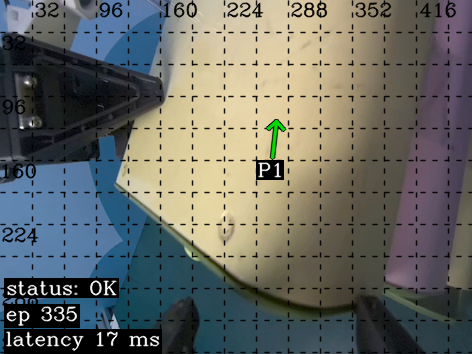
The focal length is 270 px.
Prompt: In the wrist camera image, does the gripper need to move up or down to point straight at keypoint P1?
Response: up

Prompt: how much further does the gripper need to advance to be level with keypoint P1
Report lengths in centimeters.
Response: 4.1

